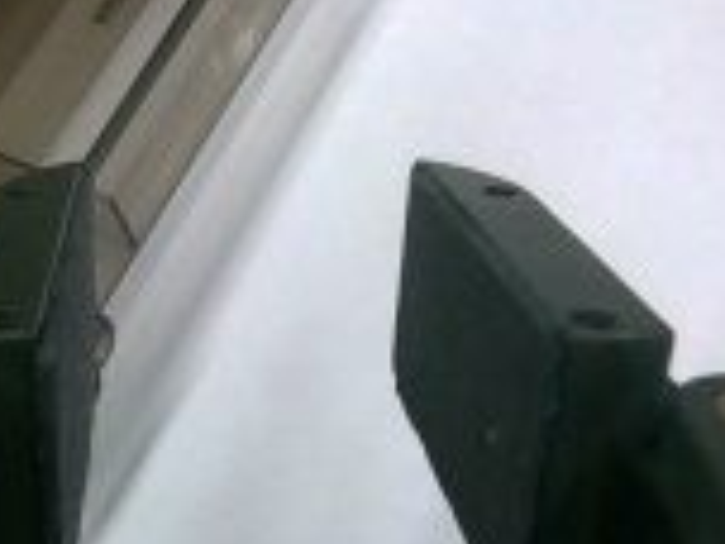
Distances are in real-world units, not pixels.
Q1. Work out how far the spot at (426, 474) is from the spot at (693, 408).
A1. 3.6 in

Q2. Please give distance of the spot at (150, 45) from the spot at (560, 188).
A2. 3.4 in

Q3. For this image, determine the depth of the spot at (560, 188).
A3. 7.4 in

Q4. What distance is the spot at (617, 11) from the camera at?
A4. 8.1 in

